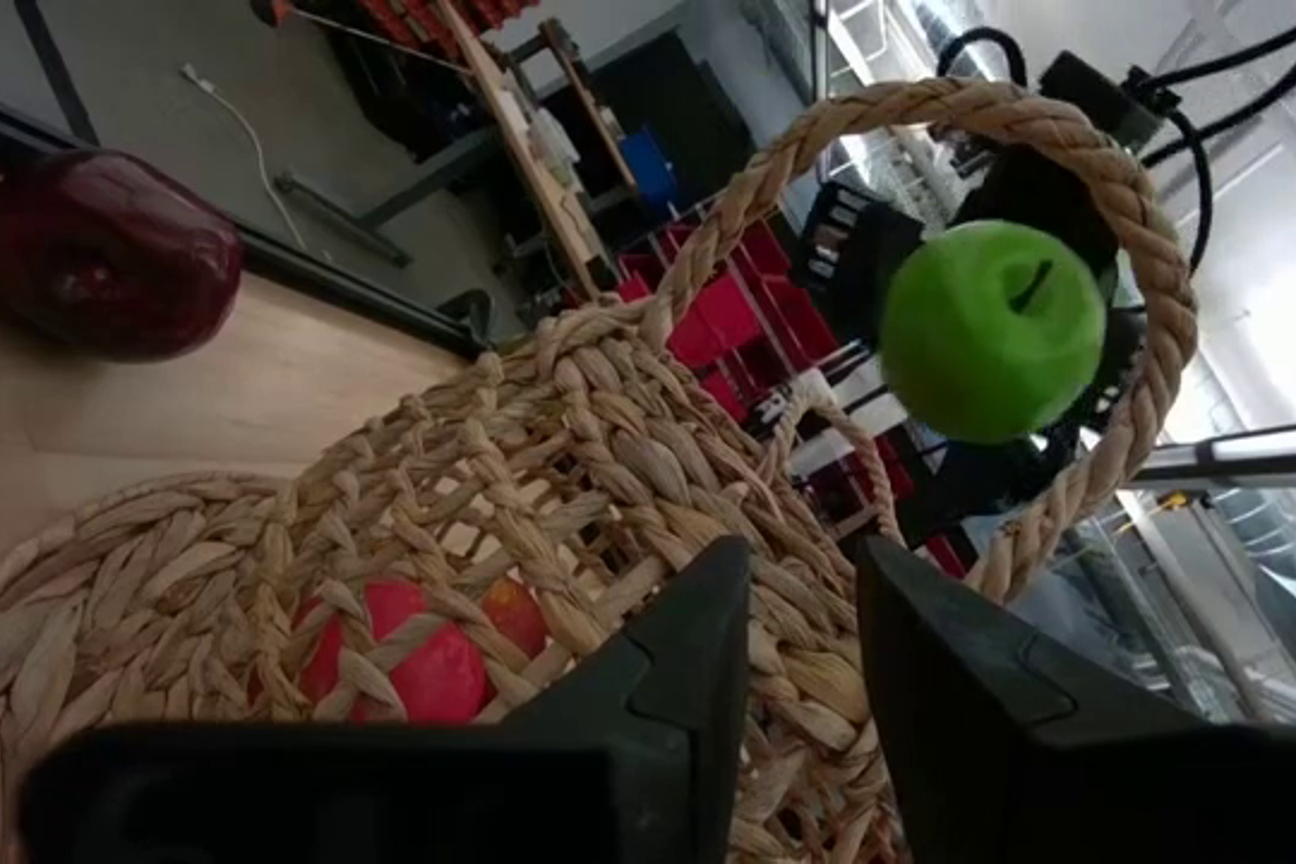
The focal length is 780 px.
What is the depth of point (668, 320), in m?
0.215
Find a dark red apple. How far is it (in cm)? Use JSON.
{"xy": [99, 222], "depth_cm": 27.3}
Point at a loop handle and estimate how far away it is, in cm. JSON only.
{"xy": [1153, 258], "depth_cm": 17.0}
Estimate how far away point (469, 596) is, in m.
0.171
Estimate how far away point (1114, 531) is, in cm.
329.5
